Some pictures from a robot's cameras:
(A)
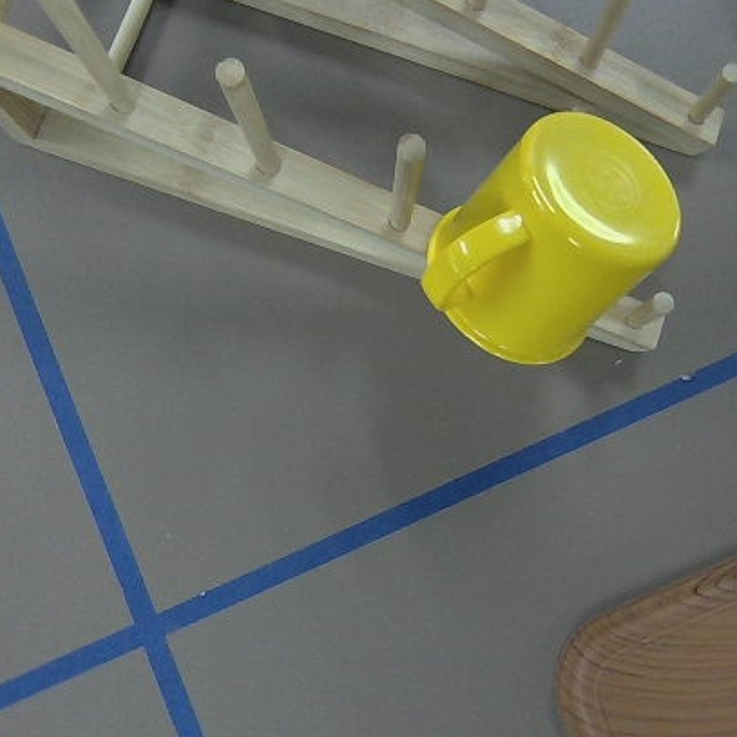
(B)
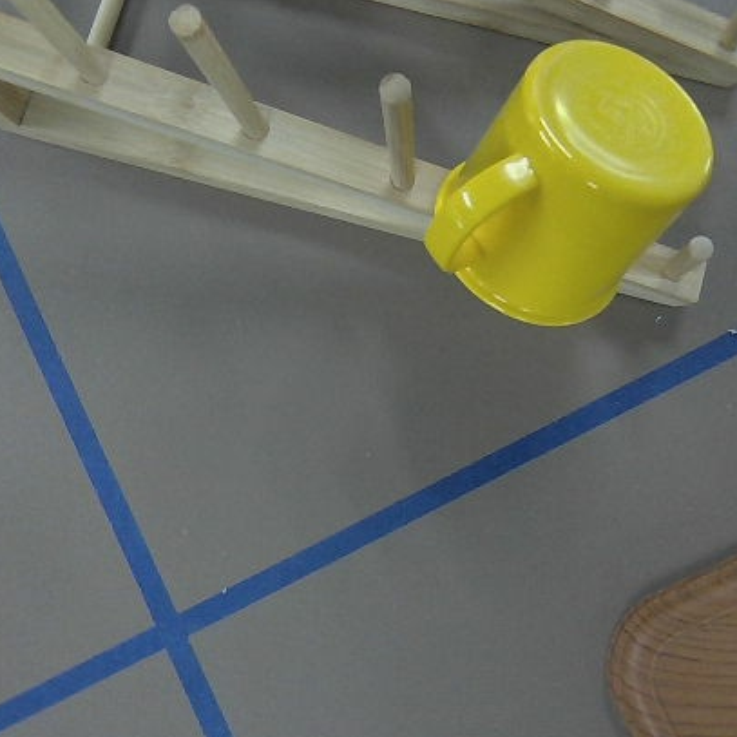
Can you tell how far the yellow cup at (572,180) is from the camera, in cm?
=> 24.6 centimetres
